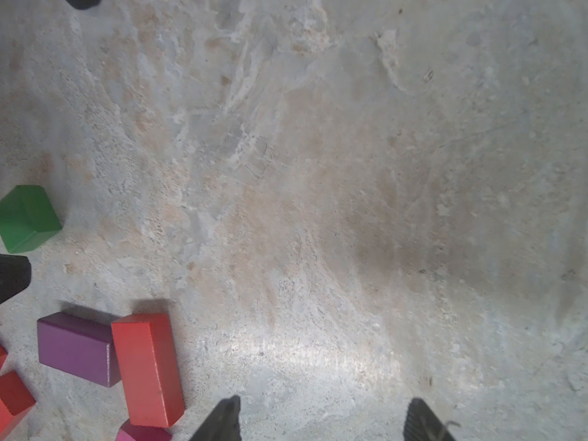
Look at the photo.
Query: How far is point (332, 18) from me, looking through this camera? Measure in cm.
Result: Depth: 14.3 cm.
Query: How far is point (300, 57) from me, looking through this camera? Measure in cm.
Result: Depth: 15.0 cm.
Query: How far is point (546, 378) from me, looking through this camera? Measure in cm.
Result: Depth: 12.1 cm.
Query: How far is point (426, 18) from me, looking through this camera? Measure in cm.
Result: Depth: 12.9 cm.
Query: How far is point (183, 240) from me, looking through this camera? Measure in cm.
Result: Depth: 18.2 cm.
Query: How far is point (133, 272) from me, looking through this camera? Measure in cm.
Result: Depth: 19.9 cm.
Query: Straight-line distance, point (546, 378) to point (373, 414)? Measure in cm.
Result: roughly 8.0 cm
